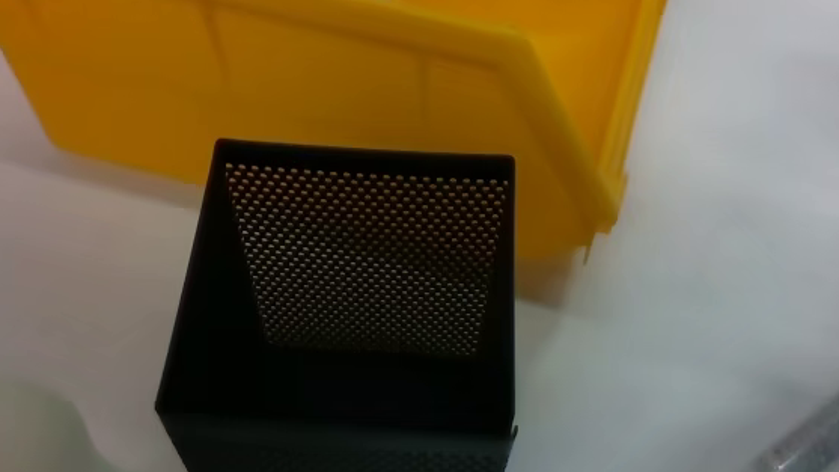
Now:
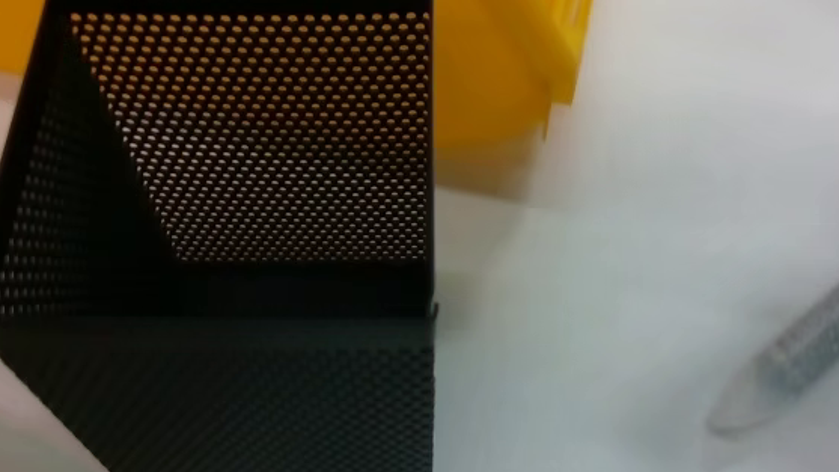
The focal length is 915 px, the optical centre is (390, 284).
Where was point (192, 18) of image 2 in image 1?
[320, 173]
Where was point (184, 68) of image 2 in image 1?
[305, 205]
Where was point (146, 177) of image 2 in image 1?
[255, 278]
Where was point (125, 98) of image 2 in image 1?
[253, 223]
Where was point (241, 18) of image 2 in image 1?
[359, 175]
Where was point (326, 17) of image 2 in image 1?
[426, 178]
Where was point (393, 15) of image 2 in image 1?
[479, 181]
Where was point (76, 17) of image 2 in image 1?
[229, 165]
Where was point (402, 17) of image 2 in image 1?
[486, 182]
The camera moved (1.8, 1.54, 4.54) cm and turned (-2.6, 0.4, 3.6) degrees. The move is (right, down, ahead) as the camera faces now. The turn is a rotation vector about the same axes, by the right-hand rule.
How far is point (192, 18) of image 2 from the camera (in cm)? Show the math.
In image 1: (320, 173)
Lens distortion: small
Corrected for the turn = (320, 173) rotated by (2.6, -0.4, -3.6) degrees = (305, 135)
Disparity in y = 135 - 18 = 117 px
Pixels from centre = 135 - 284 = -149 px
Depth = (focal length * move down - pixels from centre * move ahead) / disparity = (915 * 1.54 - (-149) * 4.54) / 117 = (1409.1 - (-676.46)) / 117 = 2085.56 / 117 = 17.8 cm
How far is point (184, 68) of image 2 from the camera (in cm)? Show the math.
In image 1: (305, 205)
Lens distortion: small
Corrected for the turn = (305, 205) rotated by (2.6, -0.4, -3.6) degrees = (292, 169)
Disparity in x = 292 - 184 = 108 px
Pixels from centre = 292 - 390 = -98 px
Depth = (focal length * move right - pixels from centre * move ahead) / disparity = (915 * 1.8 - (-98) * 4.54) / 108 = (1647 - (-444.92)) / 108 = 2091.92 / 108 = 19.4 cm
